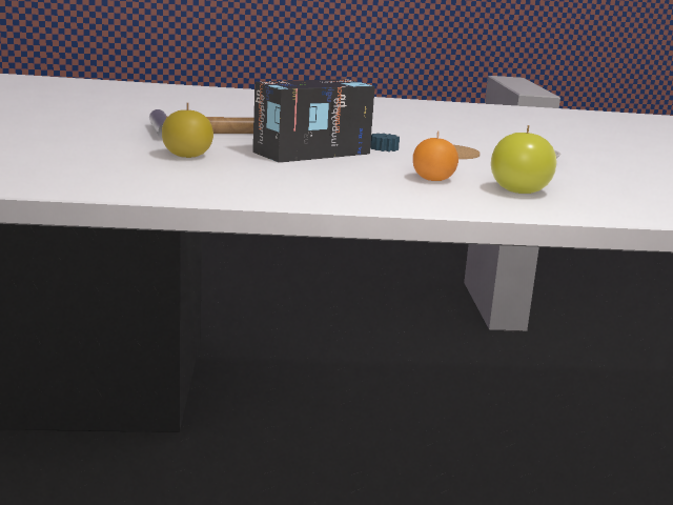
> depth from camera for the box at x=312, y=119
Approx. 1.20 m.
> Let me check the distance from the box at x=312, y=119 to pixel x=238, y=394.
Approx. 1.38 m.
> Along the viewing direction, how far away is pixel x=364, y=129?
Approx. 1.26 m.
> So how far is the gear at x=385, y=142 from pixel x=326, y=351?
Approx. 1.50 m.
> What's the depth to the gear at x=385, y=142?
Approx. 1.31 m.
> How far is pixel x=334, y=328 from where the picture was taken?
Approx. 2.89 m.
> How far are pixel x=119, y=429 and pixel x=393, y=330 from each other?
Approx. 1.03 m.
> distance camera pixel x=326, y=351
Approx. 2.72 m.
